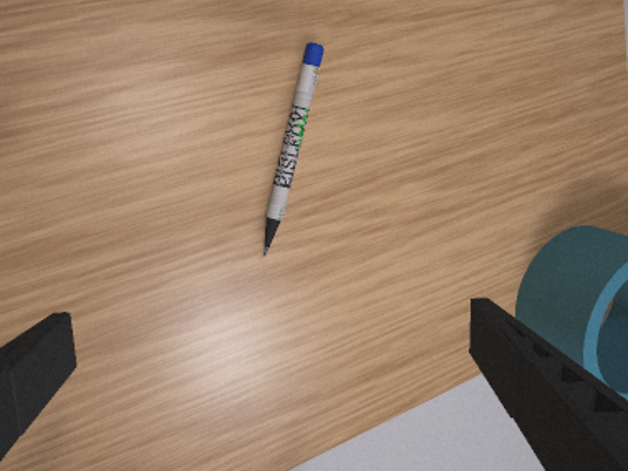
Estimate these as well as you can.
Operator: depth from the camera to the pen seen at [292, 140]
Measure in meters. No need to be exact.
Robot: 0.22 meters
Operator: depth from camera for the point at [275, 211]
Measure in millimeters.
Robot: 230 millimeters
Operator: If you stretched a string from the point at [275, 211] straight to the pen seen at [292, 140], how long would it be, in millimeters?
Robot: 33 millimeters
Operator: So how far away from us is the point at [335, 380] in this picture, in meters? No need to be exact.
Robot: 0.28 meters
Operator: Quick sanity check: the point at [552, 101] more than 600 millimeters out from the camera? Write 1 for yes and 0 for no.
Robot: 0
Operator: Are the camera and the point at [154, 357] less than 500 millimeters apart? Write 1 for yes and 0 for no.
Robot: 1
